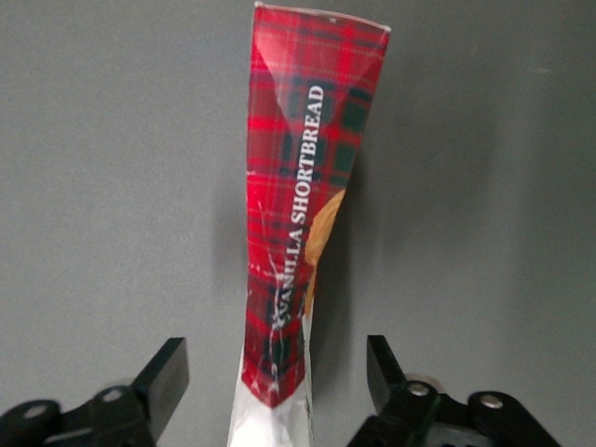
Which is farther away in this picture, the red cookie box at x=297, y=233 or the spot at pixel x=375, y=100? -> the spot at pixel x=375, y=100
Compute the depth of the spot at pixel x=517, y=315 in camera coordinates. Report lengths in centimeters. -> approximately 24.0 centimeters
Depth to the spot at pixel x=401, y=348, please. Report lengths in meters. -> approximately 0.237 meters
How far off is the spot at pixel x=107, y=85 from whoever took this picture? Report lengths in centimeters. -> approximately 19.2 centimeters
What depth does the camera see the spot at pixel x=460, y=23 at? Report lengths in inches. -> approximately 7.9 inches
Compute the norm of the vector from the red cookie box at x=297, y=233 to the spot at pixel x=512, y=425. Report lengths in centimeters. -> approximately 7.4 centimeters
